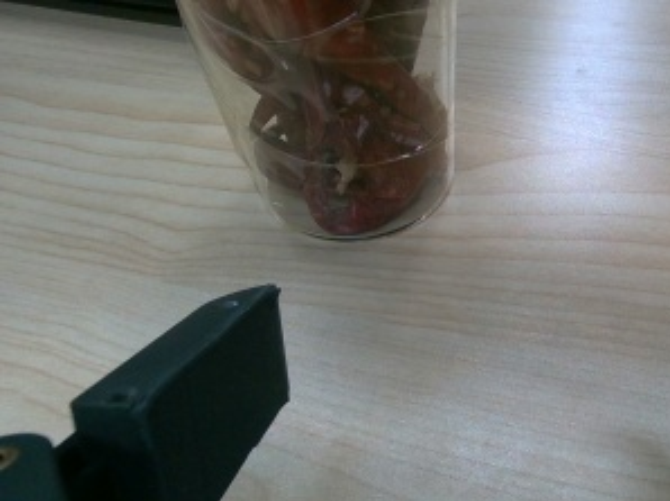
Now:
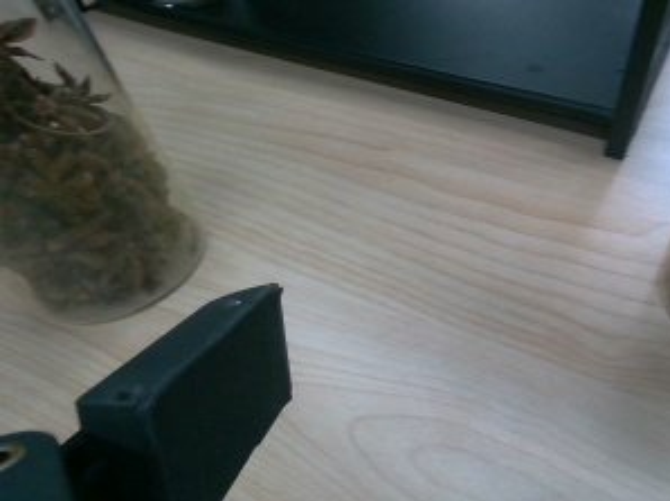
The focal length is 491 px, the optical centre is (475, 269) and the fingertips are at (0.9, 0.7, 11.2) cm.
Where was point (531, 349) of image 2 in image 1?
[81, 255]
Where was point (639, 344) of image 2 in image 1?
[215, 233]
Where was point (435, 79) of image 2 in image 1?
out of view
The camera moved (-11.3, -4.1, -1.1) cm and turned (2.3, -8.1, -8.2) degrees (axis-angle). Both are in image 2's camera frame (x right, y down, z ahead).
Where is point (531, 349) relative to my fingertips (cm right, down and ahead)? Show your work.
Match in image 1: (81, 255)
Lens distortion: small
Without the rotation = (81, 255) rotated by (-2.3, 8.1, 8.2) degrees = (189, 229)
Shift in x = 189 - 531 = -342 px
Pixels from centre = 189 - 475 = -286 px
Depth = (focal length * move right - pixels from centre * move ahead) / shift = (491 * (-11.3) - (-286) * (-1.1)) / (-342) = (-5548.3 - 314.6) / (-342) = -5862.9 / (-342) = 17.1 cm
Right of the camera = (x - centre x) * depth / focal length = (531 - 475) * 17.1 / 491 = 2.0 cm
Down from the camera = (y - centre y) * depth / focal length = (349 - 269) * 17.1 / 491 = 2.8 cm
From the fingertips = (right, down, depth) - fingertips = (2.0, 2.8, 17.1) - (0.9, 0.7, 11.2) = (1.1, 2.1, 5.9) cm
Between the fingers? no
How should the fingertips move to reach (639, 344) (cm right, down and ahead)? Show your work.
Match in image 1: (215, 233)
Lens distortion: small
Without the rotation = (215, 233) rotated by (-2.3, 8.1, 8.2) degrees = (304, 225)
Shift in x = 304 - 639 = -335 px
Pixels from centre = 304 - 475 = -171 px
Depth = (focal length * move right - pixels from centre * move ahead) / shift = (491 * (-11.3) - (-171) * (-1.1)) / (-335) = (-5548.3 - 188.1) / (-335) = -5736.4 / (-335) = 17.1 cm
Right of the camera = (x - centre x) * depth / focal length = (639 - 475) * 17.1 / 491 = 5.7 cm
Down from the camera = (y - centre y) * depth / focal length = (344 - 269) * 17.1 / 491 = 2.6 cm
From the fingertips = (right, down, depth) - fingertips = (5.7, 2.6, 17.1) - (0.9, 0.7, 11.2) = (4.8, 1.9, 5.9) cm
Between the fingers? no
